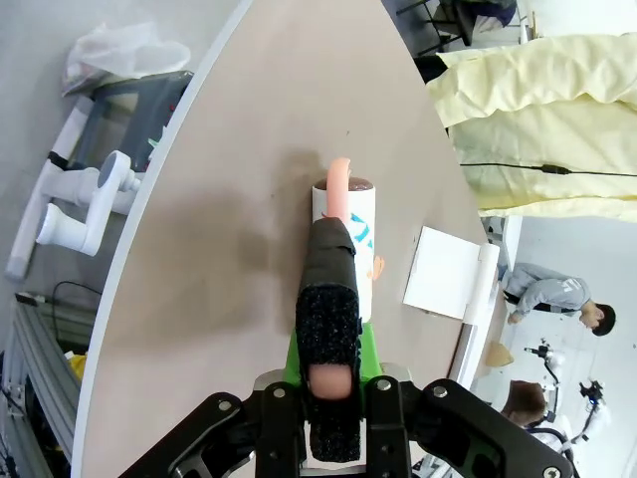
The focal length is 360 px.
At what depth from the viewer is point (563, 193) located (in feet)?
2.212

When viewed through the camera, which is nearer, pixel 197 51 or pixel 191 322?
pixel 191 322

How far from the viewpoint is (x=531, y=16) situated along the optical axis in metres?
2.411

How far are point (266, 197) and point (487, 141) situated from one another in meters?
0.661

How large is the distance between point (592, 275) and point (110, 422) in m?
3.930

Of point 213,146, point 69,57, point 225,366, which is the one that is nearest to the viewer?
point 213,146

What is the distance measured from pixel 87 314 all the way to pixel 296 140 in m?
0.845

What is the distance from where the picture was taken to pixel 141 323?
6.43 inches

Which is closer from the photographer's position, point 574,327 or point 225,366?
point 225,366

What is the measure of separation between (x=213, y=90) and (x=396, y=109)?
0.712ft

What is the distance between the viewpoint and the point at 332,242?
13.6cm

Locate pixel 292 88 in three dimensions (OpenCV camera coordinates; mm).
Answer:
(-22, -111, 217)

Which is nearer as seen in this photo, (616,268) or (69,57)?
(69,57)

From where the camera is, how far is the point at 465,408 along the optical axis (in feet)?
0.303

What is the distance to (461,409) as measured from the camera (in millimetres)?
92

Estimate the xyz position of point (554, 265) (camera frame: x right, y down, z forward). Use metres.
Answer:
(2.351, 0.078, 3.174)

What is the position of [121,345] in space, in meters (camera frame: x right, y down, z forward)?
(-0.101, 0.043, 0.155)

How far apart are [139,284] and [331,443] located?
0.116m

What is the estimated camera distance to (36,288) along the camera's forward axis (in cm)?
73.7

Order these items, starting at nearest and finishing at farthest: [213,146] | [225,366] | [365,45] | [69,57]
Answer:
[213,146]
[225,366]
[365,45]
[69,57]

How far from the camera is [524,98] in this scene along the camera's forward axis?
1.820ft

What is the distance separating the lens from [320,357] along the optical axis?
10.6cm

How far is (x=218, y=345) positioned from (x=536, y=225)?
12.984ft
